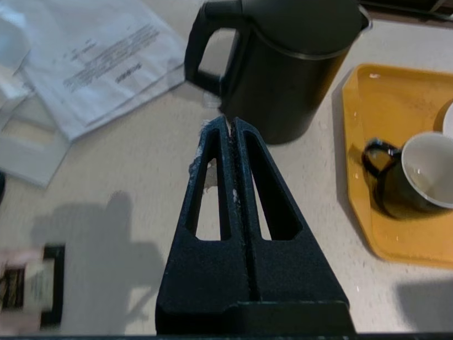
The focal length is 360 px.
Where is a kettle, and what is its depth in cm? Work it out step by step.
Position in the image: (299, 21)
Edge pixels: (204, 3), (331, 82)
Size in pixels = sqrt((331 - 204)^2 + (82 - 3)^2) = 150 px
Actual size: about 16.5 cm
Distance = focal length * actual size / size in pixels = 360 * 16.5 / 150 = 39.6 cm
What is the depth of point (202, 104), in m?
0.543
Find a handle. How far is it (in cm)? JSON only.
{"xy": [220, 15], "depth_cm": 37.1}
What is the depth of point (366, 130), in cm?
52.1
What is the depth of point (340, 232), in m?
0.455
